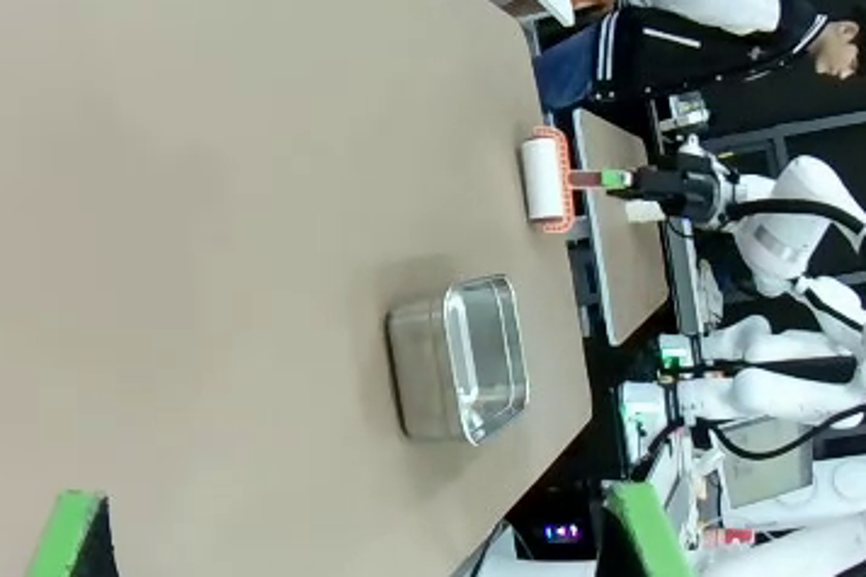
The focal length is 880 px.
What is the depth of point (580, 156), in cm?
204.1
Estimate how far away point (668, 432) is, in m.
2.176
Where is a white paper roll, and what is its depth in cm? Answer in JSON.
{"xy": [539, 153], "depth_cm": 108.3}
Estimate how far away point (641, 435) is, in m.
2.169
